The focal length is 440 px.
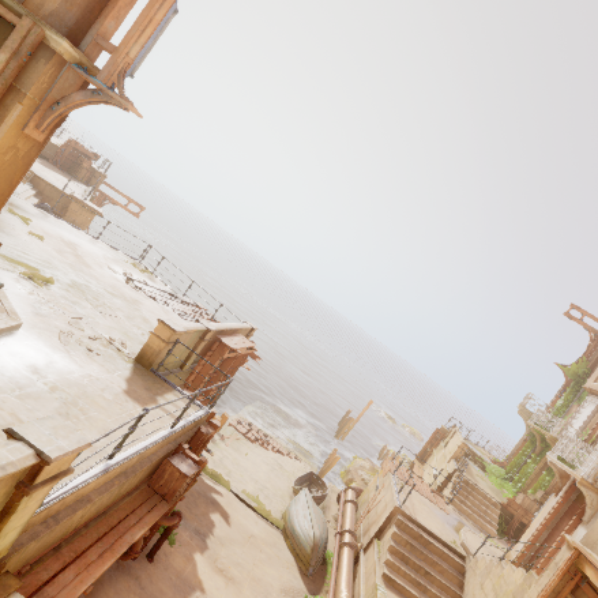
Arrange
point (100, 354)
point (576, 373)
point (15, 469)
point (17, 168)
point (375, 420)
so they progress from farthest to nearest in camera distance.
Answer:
point (375, 420)
point (576, 373)
point (100, 354)
point (17, 168)
point (15, 469)

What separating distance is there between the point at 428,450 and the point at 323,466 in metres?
8.51

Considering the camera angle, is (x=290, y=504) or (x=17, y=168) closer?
(x=17, y=168)

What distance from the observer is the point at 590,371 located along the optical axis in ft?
89.3

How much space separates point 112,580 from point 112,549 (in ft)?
7.56

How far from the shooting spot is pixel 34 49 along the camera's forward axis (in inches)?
270

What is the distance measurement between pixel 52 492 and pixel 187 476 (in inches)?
135

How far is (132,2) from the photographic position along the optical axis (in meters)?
7.25

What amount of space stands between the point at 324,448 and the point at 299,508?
81.9 ft

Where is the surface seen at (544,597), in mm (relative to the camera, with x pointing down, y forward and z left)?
(7274, 9457, -5964)

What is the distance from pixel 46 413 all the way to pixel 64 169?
29785 millimetres

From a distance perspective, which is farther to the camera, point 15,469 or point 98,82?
point 98,82

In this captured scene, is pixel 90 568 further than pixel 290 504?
No

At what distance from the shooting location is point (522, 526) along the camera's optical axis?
20363 mm

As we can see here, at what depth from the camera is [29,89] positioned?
22.8ft

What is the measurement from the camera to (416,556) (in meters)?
13.6

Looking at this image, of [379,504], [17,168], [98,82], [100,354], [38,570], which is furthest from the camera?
[379,504]

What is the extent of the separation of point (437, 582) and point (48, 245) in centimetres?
1674

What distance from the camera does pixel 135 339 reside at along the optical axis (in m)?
12.3

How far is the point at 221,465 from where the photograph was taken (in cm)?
1833

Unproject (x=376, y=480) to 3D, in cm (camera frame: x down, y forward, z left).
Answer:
(839, 1916, -363)

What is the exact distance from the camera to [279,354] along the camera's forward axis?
7019cm

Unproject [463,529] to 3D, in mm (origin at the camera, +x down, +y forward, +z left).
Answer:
(9401, 16393, -6727)
